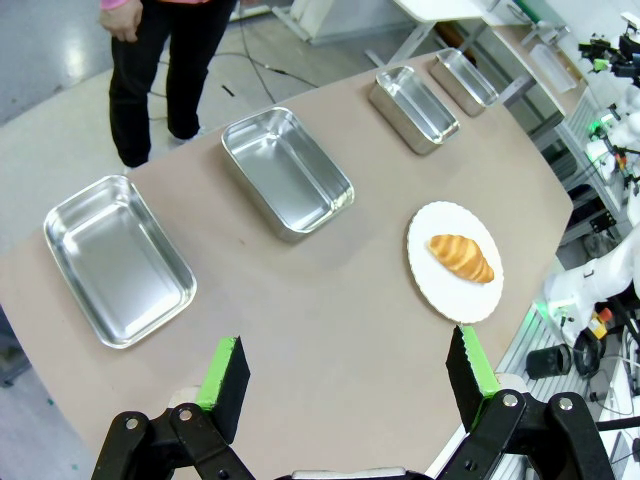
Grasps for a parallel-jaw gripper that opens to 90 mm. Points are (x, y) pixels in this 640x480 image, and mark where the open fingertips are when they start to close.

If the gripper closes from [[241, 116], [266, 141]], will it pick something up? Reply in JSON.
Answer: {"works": true}

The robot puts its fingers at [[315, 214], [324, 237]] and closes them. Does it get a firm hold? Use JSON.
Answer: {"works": true}

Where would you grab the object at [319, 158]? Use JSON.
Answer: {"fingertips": [[218, 182], [250, 167]]}

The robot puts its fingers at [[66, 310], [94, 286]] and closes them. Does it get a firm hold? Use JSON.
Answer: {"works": true}

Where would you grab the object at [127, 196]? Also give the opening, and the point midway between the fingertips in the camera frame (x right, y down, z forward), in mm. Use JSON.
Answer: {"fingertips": [[147, 242], [167, 230]], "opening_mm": 29, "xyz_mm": [-196, -11, 409]}

